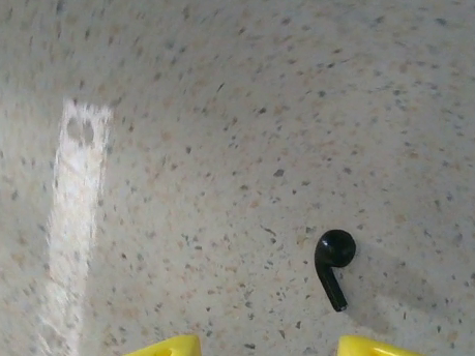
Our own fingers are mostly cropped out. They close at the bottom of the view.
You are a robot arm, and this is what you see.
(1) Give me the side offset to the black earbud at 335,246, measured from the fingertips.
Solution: I'd say 0.03 m to the right.
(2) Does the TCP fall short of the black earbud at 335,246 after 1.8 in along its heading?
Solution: yep
